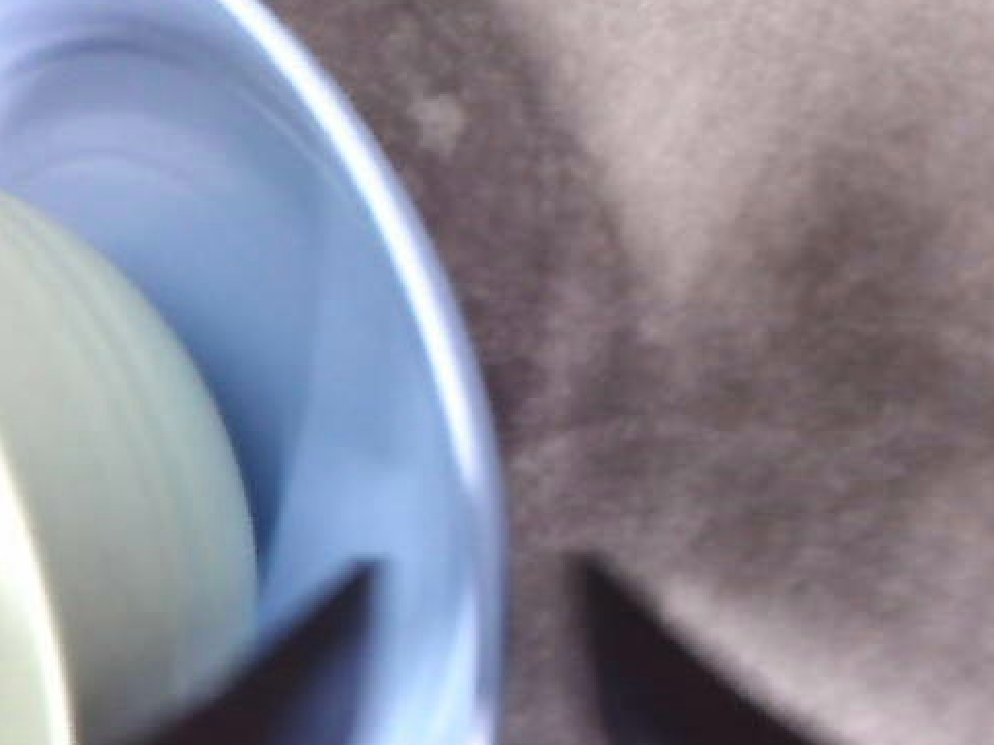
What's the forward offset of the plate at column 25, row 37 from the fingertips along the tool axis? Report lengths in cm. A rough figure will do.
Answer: 6 cm
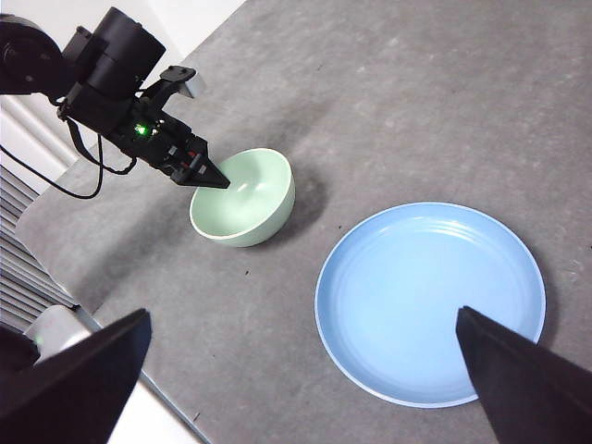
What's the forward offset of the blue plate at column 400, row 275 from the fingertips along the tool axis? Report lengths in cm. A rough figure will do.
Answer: 26 cm
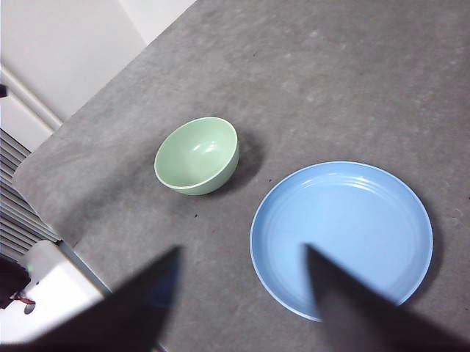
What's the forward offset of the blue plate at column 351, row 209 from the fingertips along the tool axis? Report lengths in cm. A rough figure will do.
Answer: 26 cm
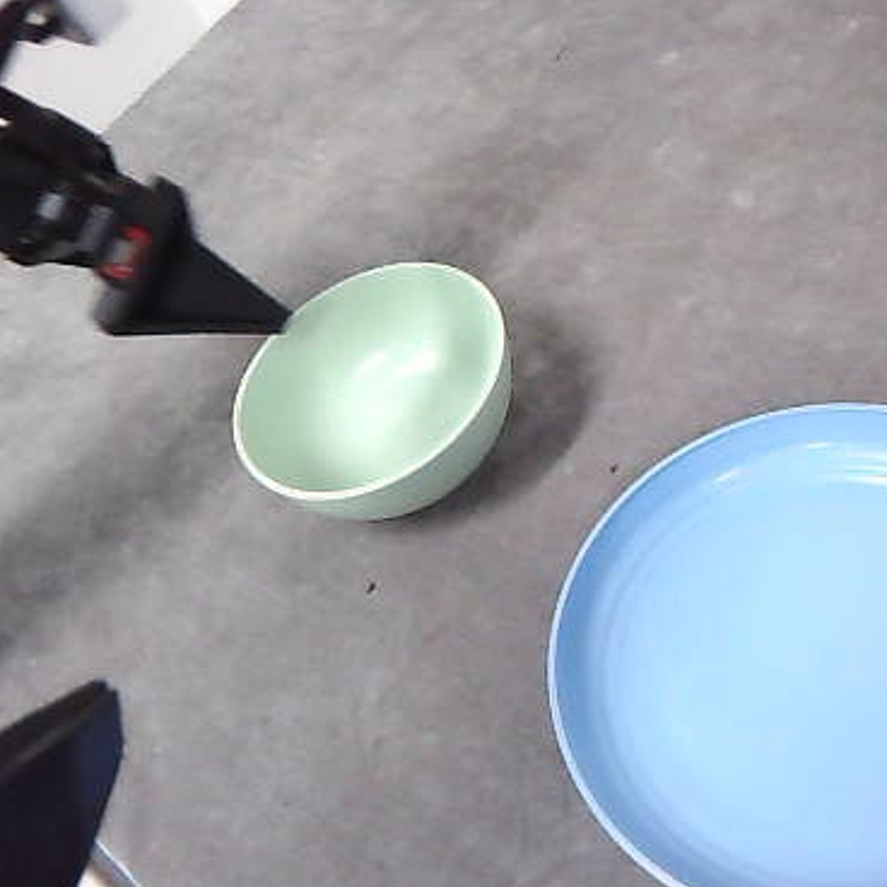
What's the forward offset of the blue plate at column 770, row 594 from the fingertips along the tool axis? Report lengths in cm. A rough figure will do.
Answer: 26 cm
